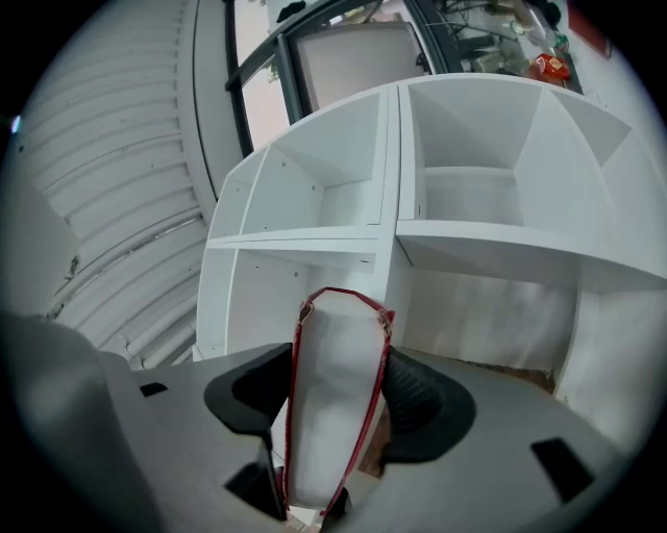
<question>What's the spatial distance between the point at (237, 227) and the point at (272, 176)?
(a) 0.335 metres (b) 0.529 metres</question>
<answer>a</answer>
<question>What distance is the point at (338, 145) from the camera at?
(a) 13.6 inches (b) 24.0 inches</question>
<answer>a</answer>
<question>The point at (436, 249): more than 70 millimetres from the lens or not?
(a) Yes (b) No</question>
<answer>a</answer>
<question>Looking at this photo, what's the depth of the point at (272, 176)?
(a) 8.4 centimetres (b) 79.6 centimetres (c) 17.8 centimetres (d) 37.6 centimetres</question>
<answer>d</answer>
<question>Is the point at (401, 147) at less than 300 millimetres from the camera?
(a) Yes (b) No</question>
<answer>a</answer>
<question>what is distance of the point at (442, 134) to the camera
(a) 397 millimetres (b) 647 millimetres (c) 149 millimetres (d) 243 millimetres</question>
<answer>d</answer>
